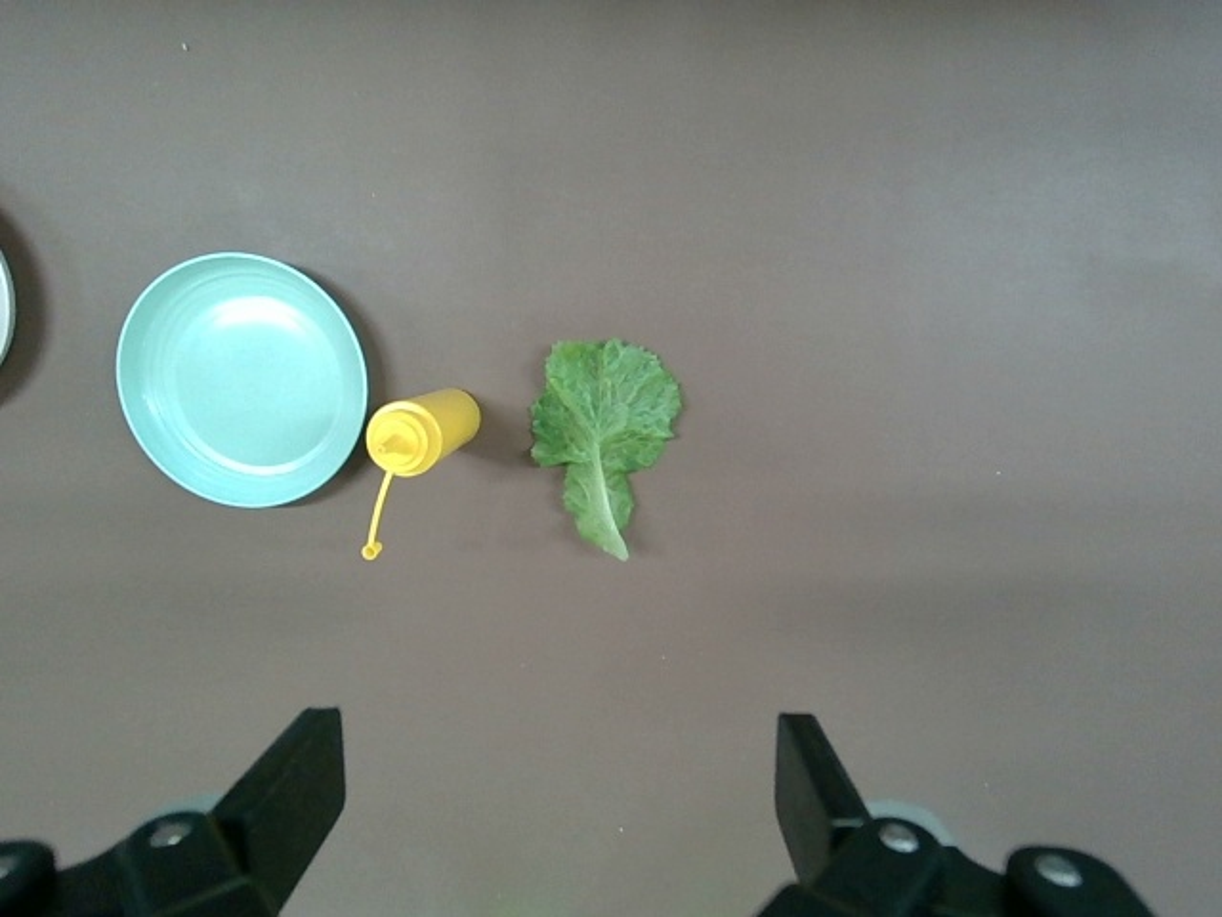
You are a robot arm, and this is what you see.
To nest the yellow squeeze bottle at pixel (422, 432) onto the green lettuce leaf, which horizontal direction must the yellow squeeze bottle at pixel (422, 432) move as the camera sees it: left or right?
[A] right [B] left
A
If the yellow squeeze bottle at pixel (422, 432) and the green lettuce leaf swapped places, on which side of the yellow squeeze bottle at pixel (422, 432) would the green lettuce leaf then be in the image, right or left?
[A] right [B] left
B
